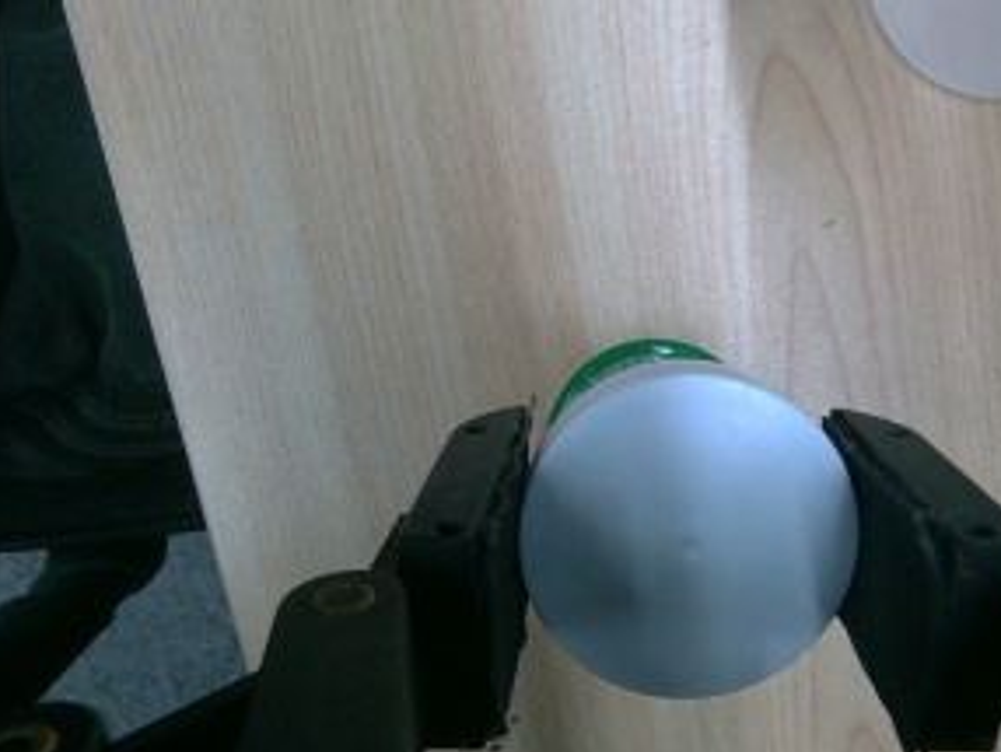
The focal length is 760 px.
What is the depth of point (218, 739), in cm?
6.5
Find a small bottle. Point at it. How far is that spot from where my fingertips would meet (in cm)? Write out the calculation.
Where the fingertips would meet: at (671, 463), depth ≈ 11.2 cm
Small bottle: at (691, 519), depth ≈ 8.7 cm
Ahead = object depth - fingertip depth = 8.7 - 11.2 = -2.5 cm
Right of the fingertips ≈ 0.0 cm
Down from the fingertips ≈ 0.5 cm
Total distance = √(ahead² + right² + down²) = √((-2.5)² + 0.0² + 0.5²) = 2.5 cm
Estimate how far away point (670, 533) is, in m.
0.087
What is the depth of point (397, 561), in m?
0.074
